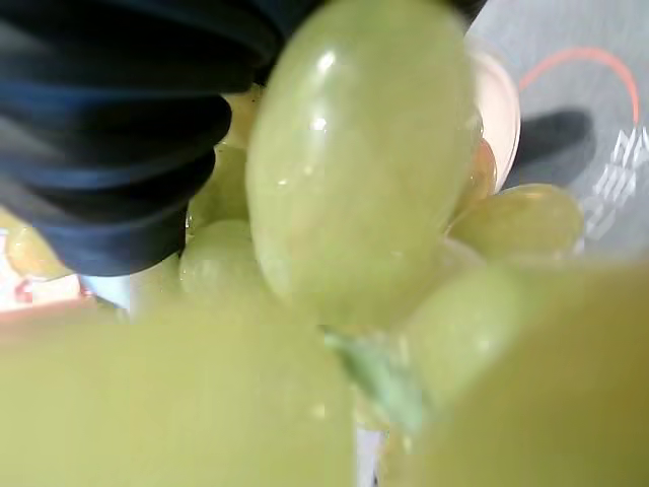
### Judge whether pixel (249,307) lies more than 4 centimetres away from the camera. Write 1 for yes and 0 for no.
1

### What depth does the camera see pixel (276,356) at? Use centimeters. A rough figure will do.
6

### How far is pixel (528,89) from where the picture was taken? Use centimeters. A rough figure will do.
31

### Estimate the distance from the camera to pixel (194,330). Use centimeters. A rough figure will do.
6

### From this vantage point, how far off is pixel (404,286)? Use centimeters. A rough figure will do.
6

